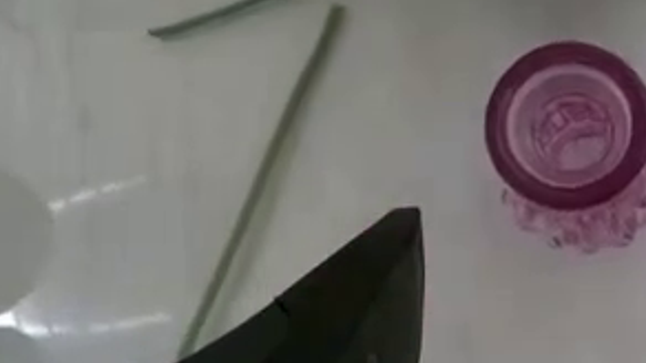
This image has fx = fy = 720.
[request] Which is at less depth: pixel (36, 220) or pixel (361, 244)?
[reply] Pixel (361, 244)
[request] Let me know the depth of pixel (164, 299).
[reply] About 0.326 m
[request] Does the camera see pixel (532, 32) at a greater distance than pixel (38, 220)? (yes/no)
[reply] No
[request] Pixel (538, 160) is how far from the camera?
[reply] About 0.155 m
[request] how far is pixel (348, 9) from pixel (538, 160) in real life
[reply] About 0.165 m
[request] What depth does the camera see pixel (348, 9) at?
[reply] About 0.300 m
[request] need distance pixel (164, 299) to pixel (38, 220)
[reply] About 0.075 m
